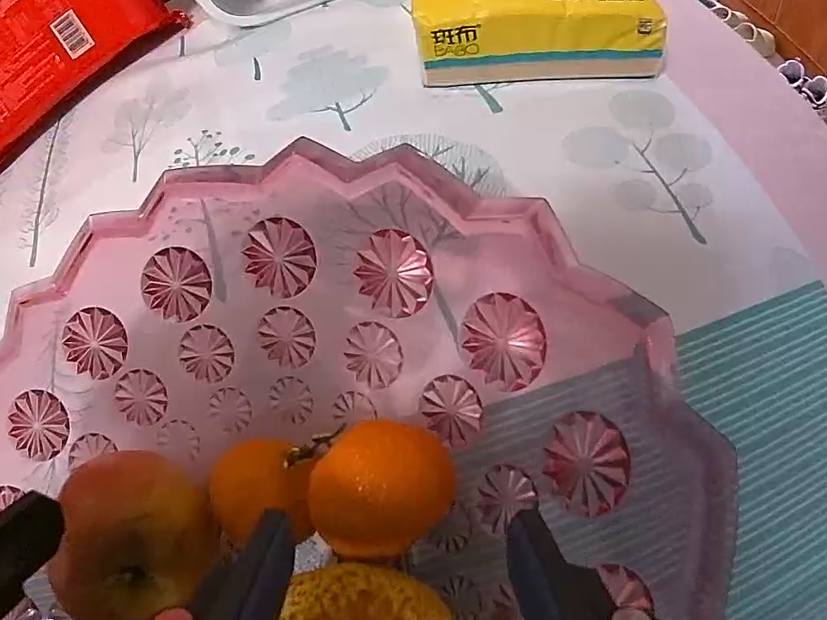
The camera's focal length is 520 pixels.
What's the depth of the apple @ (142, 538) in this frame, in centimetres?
approximately 13.6 cm

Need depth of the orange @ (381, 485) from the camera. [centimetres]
approximately 13.5 cm

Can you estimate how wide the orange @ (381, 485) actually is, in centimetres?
approximately 4.3 cm

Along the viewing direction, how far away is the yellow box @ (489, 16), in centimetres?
approximately 20.3 cm

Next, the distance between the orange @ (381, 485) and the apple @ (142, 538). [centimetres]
approximately 7.5 cm

